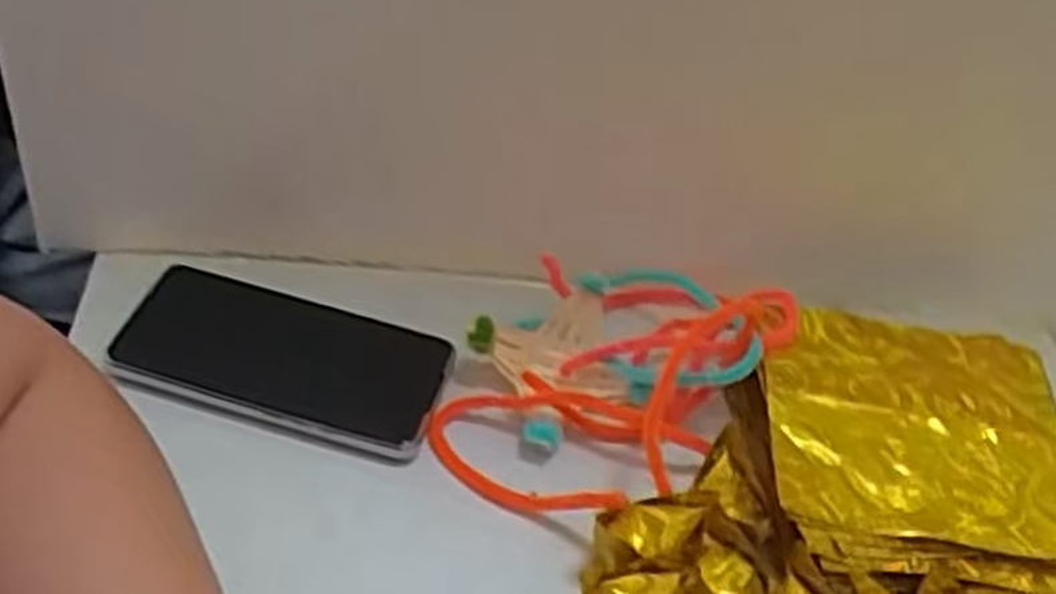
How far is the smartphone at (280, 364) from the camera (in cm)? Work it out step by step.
Edges: (128, 316), (434, 406)
Real size parallel to the image plane ~ 16.1 cm
Size in pixels = sqrt((434 - 128)**2 + (406 - 316)**2) = 319 px
Focal length ~ 1060 px
Depth = focal length * real size / size in pixels = 1060 * 16.1 / 319 = 53.5 cm
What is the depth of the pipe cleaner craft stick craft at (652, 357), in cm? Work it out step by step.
Edges: (427, 441), (793, 299)
Real size parallel to the image plane ~ 19.9 cm
Size in pixels = sqrt((793 - 427)**2 + (441 - 299)**2) = 393 px
Depth = focal length * real size / size in pixels = 1060 * 19.9 / 393 = 53.7 cm
